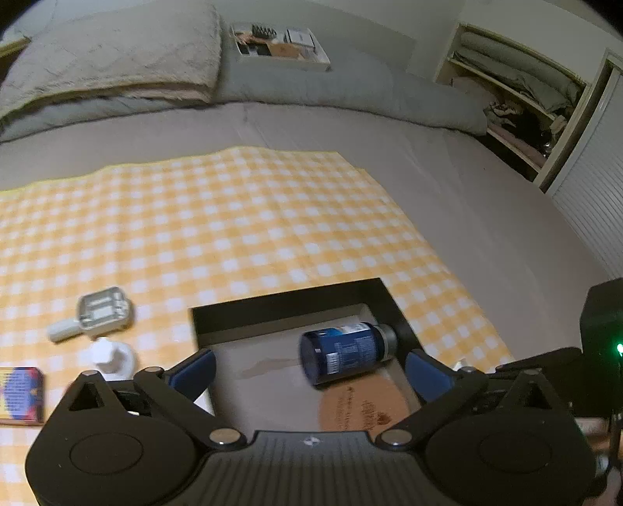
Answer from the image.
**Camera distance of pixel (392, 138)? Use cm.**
90.5 cm.

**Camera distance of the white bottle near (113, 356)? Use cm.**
22.9 cm.

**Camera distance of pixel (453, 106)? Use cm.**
112.3 cm.

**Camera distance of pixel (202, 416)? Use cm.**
7.0 cm.

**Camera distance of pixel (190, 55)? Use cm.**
58.0 cm.

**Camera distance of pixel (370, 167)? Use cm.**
69.4 cm.

